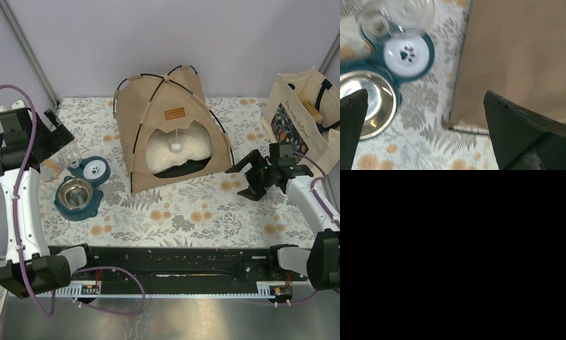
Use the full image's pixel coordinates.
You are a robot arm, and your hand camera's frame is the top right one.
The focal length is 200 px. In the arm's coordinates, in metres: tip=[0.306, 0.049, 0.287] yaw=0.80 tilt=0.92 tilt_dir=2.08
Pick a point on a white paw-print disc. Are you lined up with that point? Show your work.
White paw-print disc: at (408, 53)
Going straight down, the gripper lands at: (382, 78)
Error right in the picture: about 0.061 m
Error up in the picture: about 0.048 m
Picture right, in the arm's axes = (cos(yaw), sin(yaw)) = (cos(0.80), sin(0.80)) = (0.697, 0.717)
Picture up, in the arm's axes = (-sin(yaw), cos(yaw)) = (-0.717, 0.697)
Move = error right * picture right + error up * picture up = 0.061 * (0.697, 0.717) + 0.048 * (-0.717, 0.697) = (0.008, 0.077) m
Target = tip + move = (0.306, 0.049) + (0.008, 0.077) = (0.314, 0.126) m
Length of the move = sqrt(0.008^2 + 0.077^2) = 0.077 m
Lined up (within 0.02 m)? 0.077 >= 0.02, so no
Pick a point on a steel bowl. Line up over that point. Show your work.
Steel bowl: at (376, 102)
Going straight down, the gripper lands at: (382, 78)
Error right in the picture: about -0.006 m
Error up in the picture: about -0.047 m
Picture right, in the arm's axes = (cos(yaw), sin(yaw)) = (cos(0.80), sin(0.80)) = (0.697, 0.717)
Picture up, in the arm's axes = (-sin(yaw), cos(yaw)) = (-0.717, 0.697)
Move = error right * picture right + error up * picture up = -0.006 * (0.697, 0.717) + (-0.047) * (-0.717, 0.697) = (0.030, -0.037) m
Target = tip + move = (0.306, 0.049) + (0.030, -0.037) = (0.336, 0.012) m
Length of the move = sqrt(0.030^2 + (-0.037)^2) = 0.048 m
Lined up before moving (within 0.02 m)? 0.048 >= 0.02, so no
